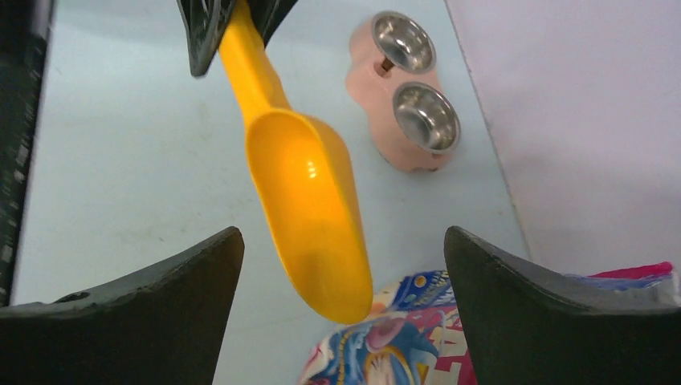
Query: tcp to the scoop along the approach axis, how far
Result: 2.3 inches
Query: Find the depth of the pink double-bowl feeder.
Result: 21.6 inches
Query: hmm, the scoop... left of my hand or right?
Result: left
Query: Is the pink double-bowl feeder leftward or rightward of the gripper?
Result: right
